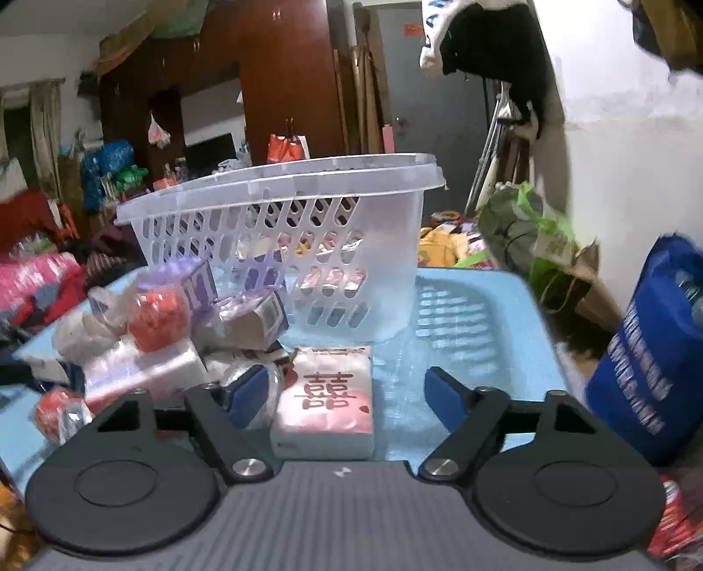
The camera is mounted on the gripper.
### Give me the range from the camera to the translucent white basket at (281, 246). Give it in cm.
22.0 cm

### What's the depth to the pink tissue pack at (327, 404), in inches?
6.2 in

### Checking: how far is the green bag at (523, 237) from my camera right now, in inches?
33.4 in

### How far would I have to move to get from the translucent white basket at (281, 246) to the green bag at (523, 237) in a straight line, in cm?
84.8 cm

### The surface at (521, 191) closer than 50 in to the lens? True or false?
true

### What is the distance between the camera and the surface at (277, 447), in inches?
5.9 in

